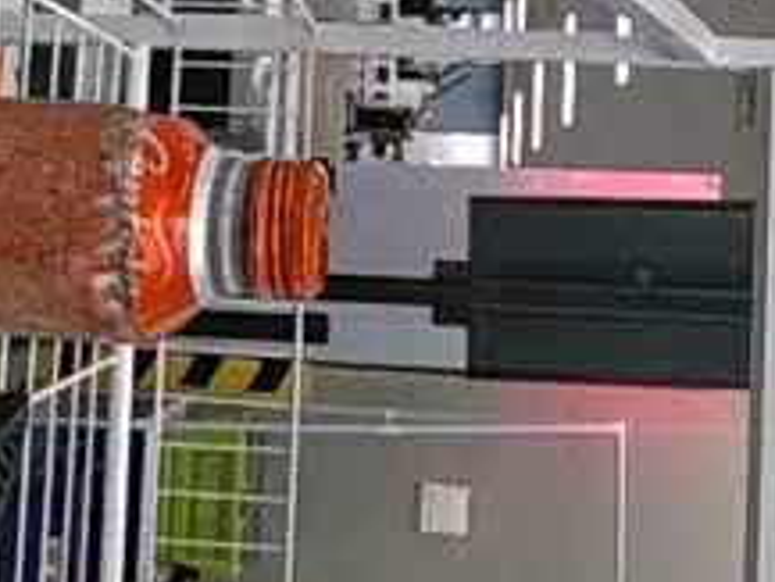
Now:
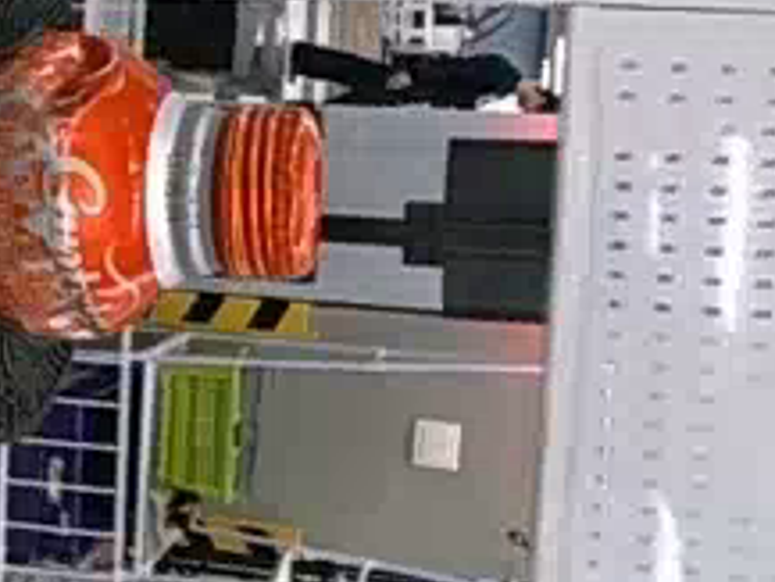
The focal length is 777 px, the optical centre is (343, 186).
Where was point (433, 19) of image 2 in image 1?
[397, 75]
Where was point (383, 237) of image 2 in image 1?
[415, 296]
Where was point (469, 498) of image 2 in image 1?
[482, 565]
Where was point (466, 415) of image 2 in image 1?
[477, 479]
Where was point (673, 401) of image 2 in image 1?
out of view
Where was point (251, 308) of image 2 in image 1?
[251, 370]
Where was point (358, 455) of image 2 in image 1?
[364, 522]
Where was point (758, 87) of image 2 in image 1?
out of view
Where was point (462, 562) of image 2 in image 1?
out of view
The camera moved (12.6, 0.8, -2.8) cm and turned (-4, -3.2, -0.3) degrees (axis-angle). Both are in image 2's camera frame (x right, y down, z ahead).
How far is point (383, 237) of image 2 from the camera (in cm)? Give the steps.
In image 1: (415, 296)
Lens distortion: small
Corrected for the turn = (415, 296) rotated by (4, 3.2, 0.3) degrees = (458, 242)
Parallax in x = 458 - 383 = 75 px
Pixels from centre = 458 - 343 = 115 px
Depth = (focal length × move right - pixels from centre × move ahead) / parallax = (777 × 12.6 - 115 × (-2.8)) / 75 = (9790.2 - (-322)) / 75 = 10112.2 / 75 = 134.8 cm
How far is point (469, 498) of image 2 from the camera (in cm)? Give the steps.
In image 1: (482, 565)
Lens distortion: small
Corrected for the turn = (482, 565) rotated by (4, 3.2, 0.3) degrees = (520, 505)
Parallax in x = 520 - 469 = 51 px
Pixels from centre = 520 - 343 = 177 px
Depth = (focal length × move right - pixels from centre × move ahead) / parallax = (777 × 12.6 - 177 × (-2.8)) / 51 = (9790.2 - (-495.6)) / 51 = 10285.8 / 51 = 201.7 cm
